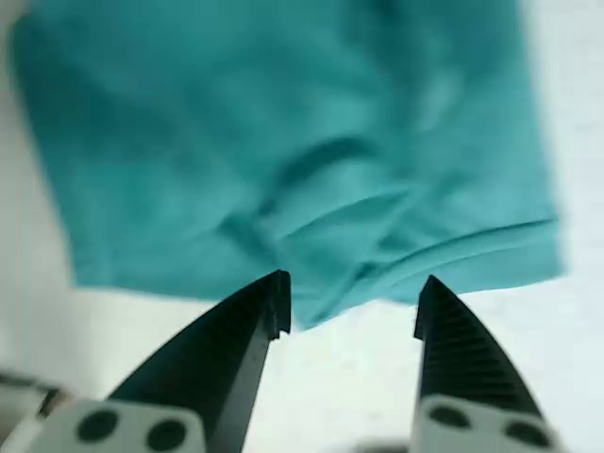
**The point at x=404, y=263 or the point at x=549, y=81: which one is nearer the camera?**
the point at x=549, y=81

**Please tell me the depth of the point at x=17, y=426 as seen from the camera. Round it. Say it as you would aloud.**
twenty-three centimetres

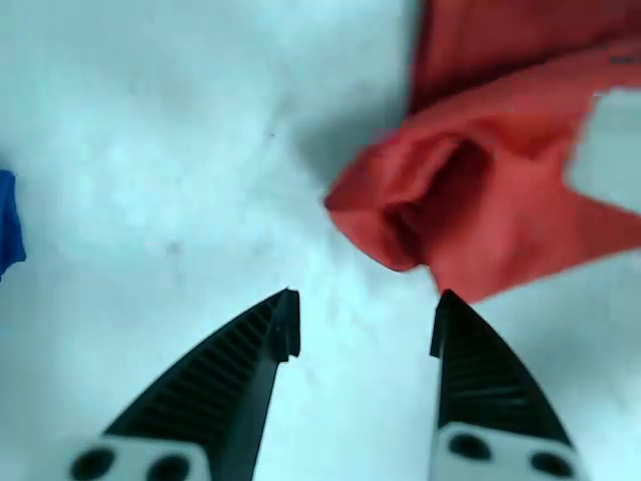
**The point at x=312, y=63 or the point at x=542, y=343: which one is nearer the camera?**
the point at x=312, y=63

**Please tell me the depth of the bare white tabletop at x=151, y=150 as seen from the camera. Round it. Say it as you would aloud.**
seventeen centimetres

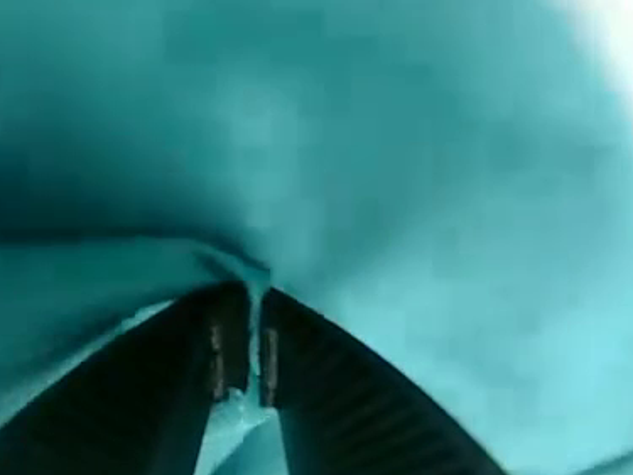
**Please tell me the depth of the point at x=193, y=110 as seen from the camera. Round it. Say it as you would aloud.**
thirteen centimetres

